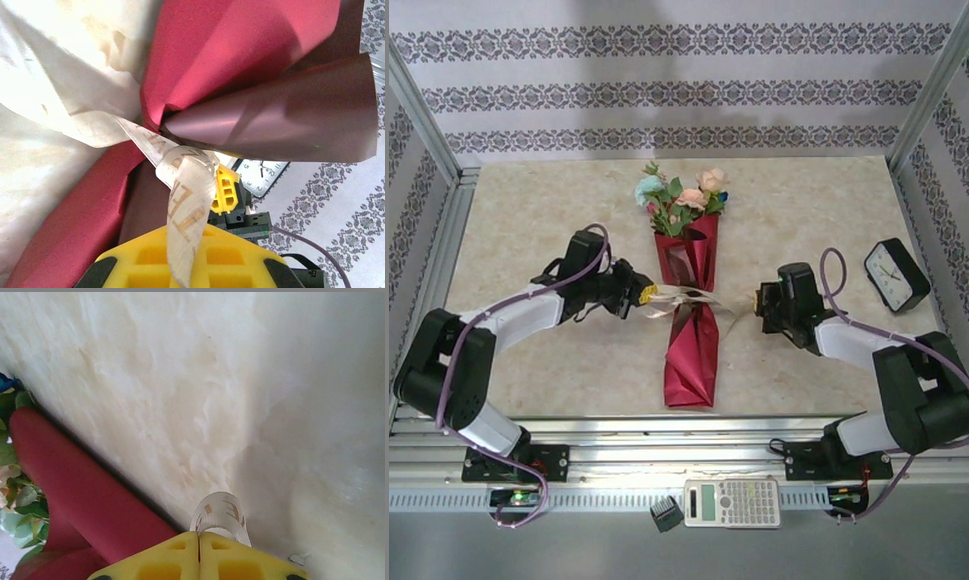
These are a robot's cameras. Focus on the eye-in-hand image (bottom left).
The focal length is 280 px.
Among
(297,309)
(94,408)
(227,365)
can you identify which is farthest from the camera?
(94,408)

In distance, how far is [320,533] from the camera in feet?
0.34

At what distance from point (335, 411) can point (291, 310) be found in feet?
0.10

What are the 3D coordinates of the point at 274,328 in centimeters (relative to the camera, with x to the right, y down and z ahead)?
(2.2, -2.9, 7.4)

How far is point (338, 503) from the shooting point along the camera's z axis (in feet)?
0.30

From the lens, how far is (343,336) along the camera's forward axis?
63mm

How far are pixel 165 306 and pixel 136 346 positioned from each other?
29 mm

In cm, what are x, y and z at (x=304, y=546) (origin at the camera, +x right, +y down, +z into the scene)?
(4.8, 4.8, 11.6)

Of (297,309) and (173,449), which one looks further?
(173,449)

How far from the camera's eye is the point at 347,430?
7.5 cm

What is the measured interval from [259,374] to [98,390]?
118 millimetres

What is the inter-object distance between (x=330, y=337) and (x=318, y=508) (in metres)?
0.06

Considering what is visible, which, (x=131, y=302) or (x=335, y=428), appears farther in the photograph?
(x=131, y=302)

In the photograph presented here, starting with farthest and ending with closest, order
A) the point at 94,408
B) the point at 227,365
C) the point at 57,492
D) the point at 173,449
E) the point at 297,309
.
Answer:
the point at 57,492 > the point at 94,408 > the point at 173,449 > the point at 227,365 > the point at 297,309

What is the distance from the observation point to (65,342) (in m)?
0.17

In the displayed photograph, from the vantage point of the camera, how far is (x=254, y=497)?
0.399 feet

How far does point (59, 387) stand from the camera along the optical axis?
21.9 centimetres

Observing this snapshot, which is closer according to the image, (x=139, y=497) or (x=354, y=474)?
(x=354, y=474)

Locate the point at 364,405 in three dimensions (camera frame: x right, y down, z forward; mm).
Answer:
(43, -8, 68)

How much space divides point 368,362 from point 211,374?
50 millimetres

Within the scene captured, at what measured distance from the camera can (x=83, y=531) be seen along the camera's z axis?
0.689 feet

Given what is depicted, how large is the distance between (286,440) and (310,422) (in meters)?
0.01

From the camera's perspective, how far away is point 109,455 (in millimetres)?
230
